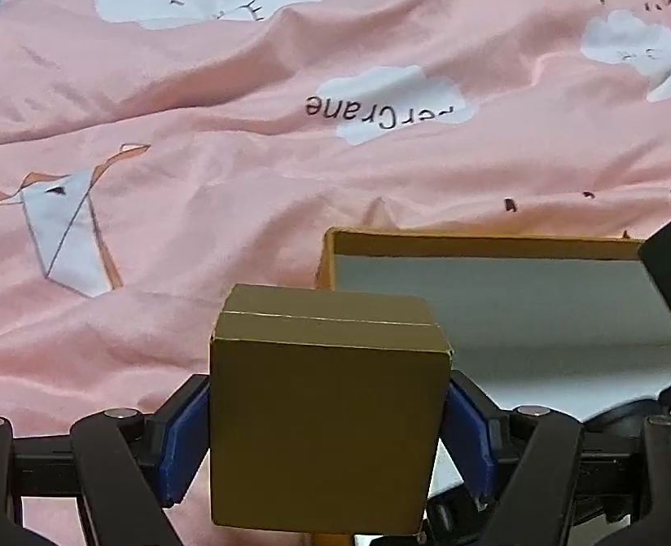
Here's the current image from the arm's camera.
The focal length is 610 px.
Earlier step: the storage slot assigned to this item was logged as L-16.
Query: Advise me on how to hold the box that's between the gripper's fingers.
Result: Grip it evenly on two opposite sides, firmly enough to stop it slipping but not so hard that it gets crushed.
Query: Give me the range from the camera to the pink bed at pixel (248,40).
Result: 47.1 cm
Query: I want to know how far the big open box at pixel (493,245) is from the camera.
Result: 28.7 cm
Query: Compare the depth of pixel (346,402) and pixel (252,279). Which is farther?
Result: pixel (252,279)
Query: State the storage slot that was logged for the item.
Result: L-16
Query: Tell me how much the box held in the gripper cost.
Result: Can't tell from the photo.
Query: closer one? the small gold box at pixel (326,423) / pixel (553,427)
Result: pixel (553,427)
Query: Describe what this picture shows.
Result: A black gripper with blue pads holds a brownish-gold box over pink printed fabric, with an open, pale-lined box behind it.
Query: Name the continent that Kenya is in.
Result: Kenya is in Africa.
